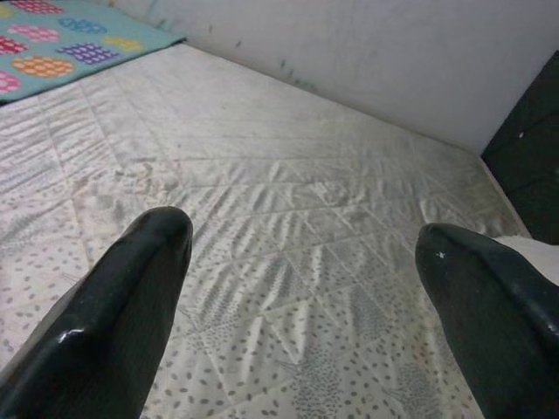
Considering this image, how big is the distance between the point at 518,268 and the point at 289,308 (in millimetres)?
464

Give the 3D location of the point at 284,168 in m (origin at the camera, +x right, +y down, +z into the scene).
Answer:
(0.002, -0.093, 0.825)

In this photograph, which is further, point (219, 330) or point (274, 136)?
point (274, 136)

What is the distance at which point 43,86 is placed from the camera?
2.579ft

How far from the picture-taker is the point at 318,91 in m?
1.350

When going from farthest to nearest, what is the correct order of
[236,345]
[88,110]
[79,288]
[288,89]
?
[288,89] → [88,110] → [236,345] → [79,288]

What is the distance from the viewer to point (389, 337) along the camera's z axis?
531 mm

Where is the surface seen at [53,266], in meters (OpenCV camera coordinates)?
(-0.293, 0.075, 0.452)

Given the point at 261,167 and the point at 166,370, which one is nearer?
the point at 166,370

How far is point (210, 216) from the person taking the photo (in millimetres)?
615

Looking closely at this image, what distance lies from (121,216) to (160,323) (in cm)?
52.5

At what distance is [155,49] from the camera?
1170mm

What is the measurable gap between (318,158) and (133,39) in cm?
77.0

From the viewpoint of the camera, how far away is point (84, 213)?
0.536 meters

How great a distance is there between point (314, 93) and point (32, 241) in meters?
1.102

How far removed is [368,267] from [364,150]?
1.647ft

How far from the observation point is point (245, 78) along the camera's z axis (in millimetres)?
1225

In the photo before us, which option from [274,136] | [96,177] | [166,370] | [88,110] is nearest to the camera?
[166,370]

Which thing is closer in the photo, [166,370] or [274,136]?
[166,370]

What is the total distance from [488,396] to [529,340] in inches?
0.71

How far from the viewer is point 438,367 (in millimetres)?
516

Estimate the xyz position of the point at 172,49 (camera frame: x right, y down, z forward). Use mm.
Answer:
(-388, -556, 1240)

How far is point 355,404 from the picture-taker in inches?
16.93
